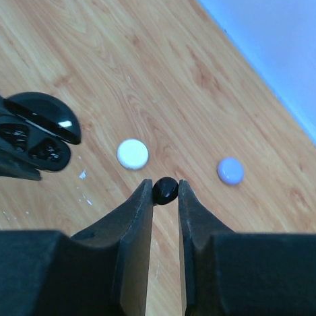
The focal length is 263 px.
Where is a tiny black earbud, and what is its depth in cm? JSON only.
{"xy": [164, 188], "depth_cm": 13.8}
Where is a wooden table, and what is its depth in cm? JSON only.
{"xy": [186, 81], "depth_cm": 54.3}
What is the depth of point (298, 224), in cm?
50.5
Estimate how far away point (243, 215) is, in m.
0.465
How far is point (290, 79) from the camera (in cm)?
62.3
